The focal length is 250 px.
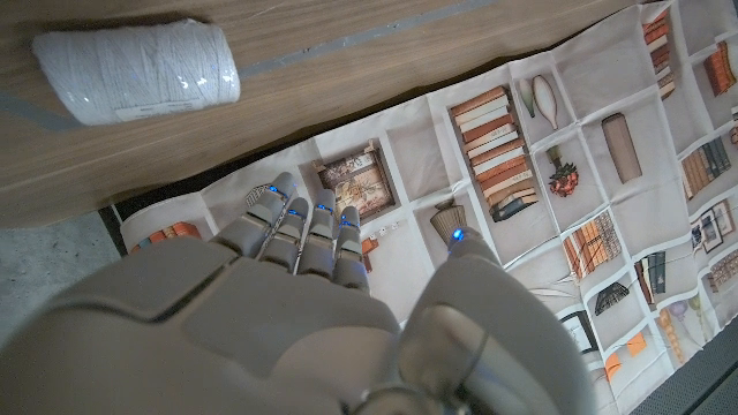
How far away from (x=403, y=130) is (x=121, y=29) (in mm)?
430

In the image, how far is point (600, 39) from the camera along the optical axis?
62.9 cm

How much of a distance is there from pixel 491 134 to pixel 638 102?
0.404 m

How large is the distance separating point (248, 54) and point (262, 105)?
0.334 feet

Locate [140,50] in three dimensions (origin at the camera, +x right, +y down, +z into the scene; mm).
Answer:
(-139, -94, 159)

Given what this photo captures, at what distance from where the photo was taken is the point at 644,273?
65.4 centimetres

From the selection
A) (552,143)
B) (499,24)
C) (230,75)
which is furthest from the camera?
(552,143)

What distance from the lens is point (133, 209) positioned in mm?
460

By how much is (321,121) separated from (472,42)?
288mm

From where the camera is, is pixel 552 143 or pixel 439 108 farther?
pixel 552 143

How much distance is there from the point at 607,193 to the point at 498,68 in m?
0.407

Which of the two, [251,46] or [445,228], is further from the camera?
[445,228]

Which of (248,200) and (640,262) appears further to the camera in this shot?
(640,262)

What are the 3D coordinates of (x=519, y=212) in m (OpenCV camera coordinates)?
(0.352, -0.002, 0.578)

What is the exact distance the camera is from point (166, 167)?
39.7 cm

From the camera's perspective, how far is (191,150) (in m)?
0.380

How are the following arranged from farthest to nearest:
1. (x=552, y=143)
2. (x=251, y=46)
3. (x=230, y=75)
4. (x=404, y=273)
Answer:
(x=552, y=143)
(x=404, y=273)
(x=251, y=46)
(x=230, y=75)

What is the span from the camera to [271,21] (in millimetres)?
216

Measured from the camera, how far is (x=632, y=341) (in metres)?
0.637

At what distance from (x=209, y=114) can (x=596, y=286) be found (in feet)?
2.801

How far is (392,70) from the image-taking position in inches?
15.92

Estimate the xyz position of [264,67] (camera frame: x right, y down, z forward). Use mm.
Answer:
(-104, -142, 268)

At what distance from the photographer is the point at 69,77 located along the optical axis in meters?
0.146
